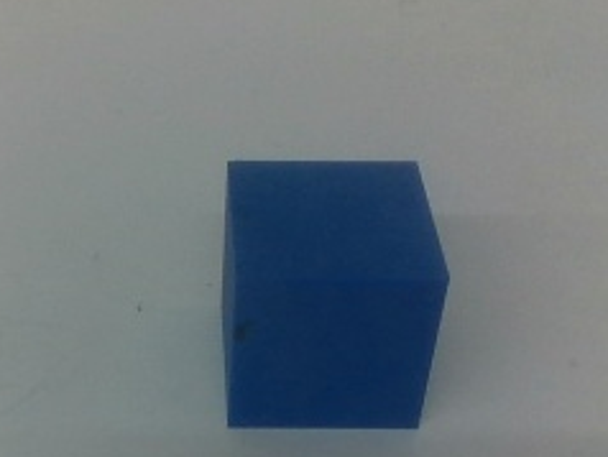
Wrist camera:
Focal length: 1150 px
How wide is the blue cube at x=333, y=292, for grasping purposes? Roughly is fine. Maybe 49 millimetres.
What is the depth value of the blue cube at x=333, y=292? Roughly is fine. Its depth is about 257 millimetres.
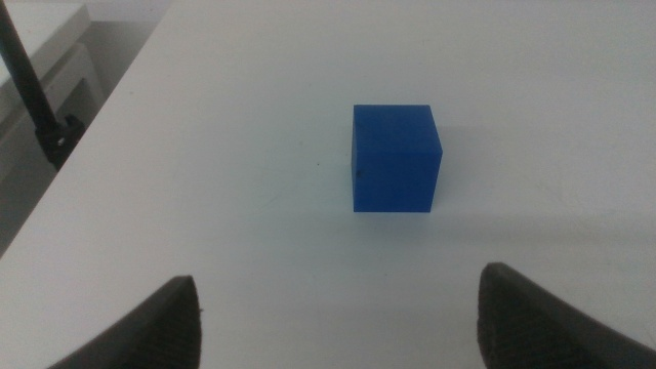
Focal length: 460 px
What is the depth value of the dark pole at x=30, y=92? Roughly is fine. Its depth is about 425 millimetres.
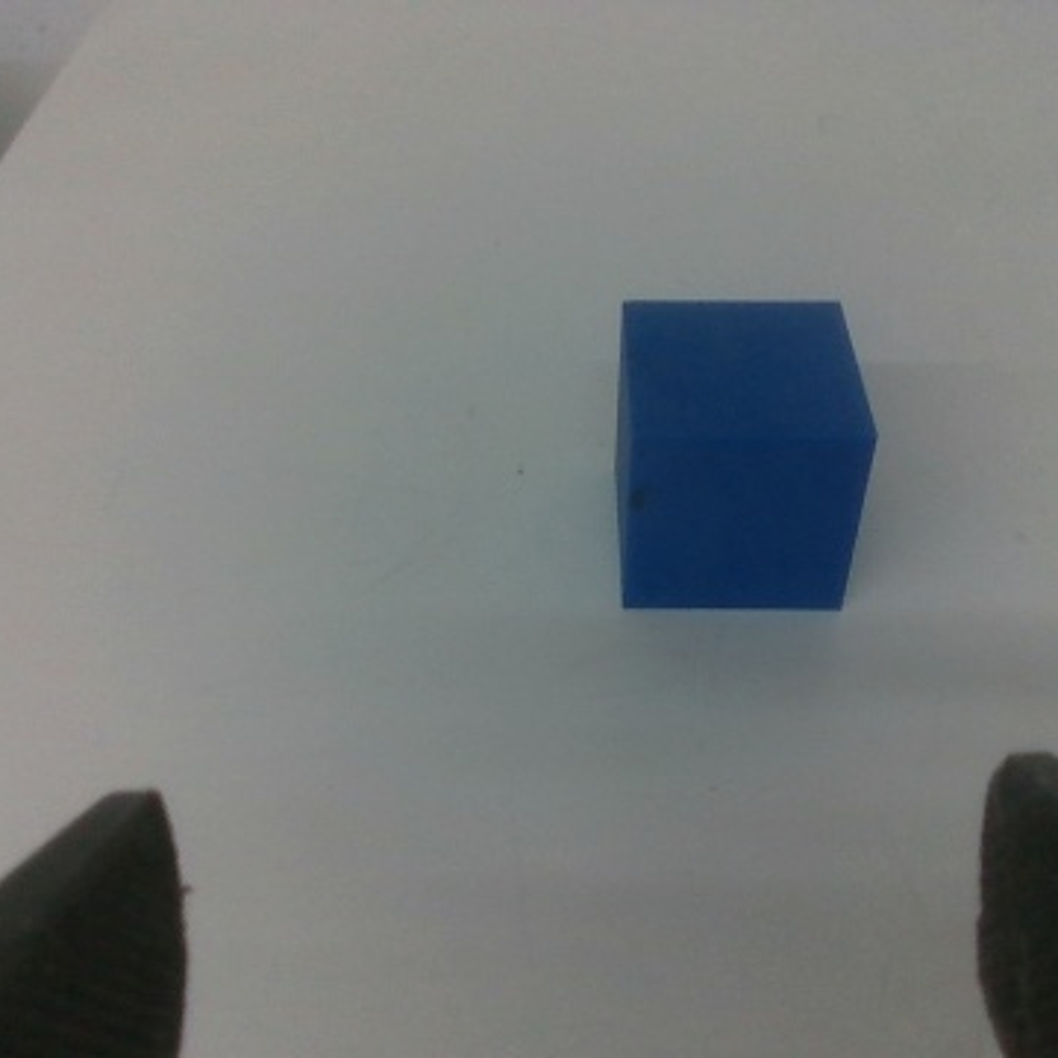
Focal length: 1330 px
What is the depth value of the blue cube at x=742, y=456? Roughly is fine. Its depth is about 259 millimetres.
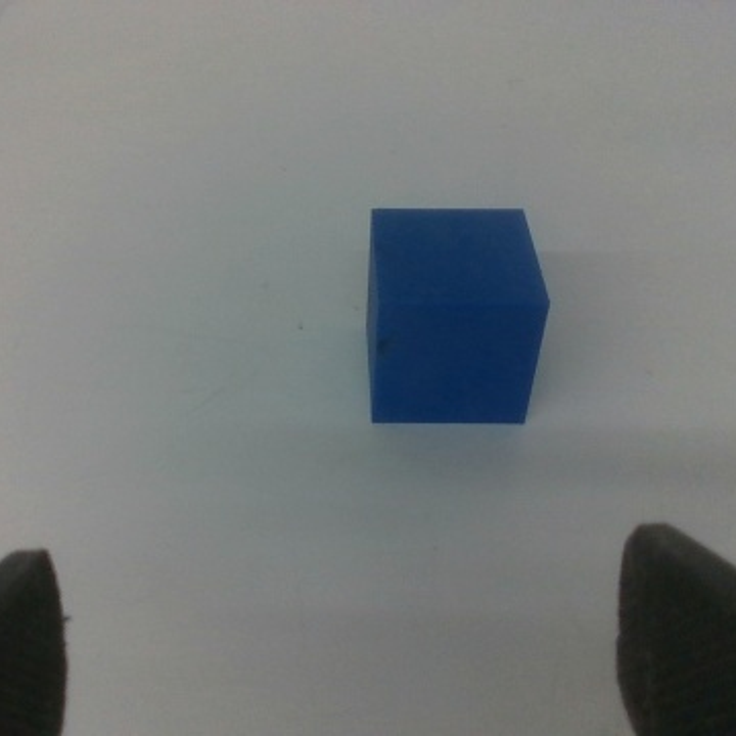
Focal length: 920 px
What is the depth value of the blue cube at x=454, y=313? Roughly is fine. Its depth is about 257 millimetres.
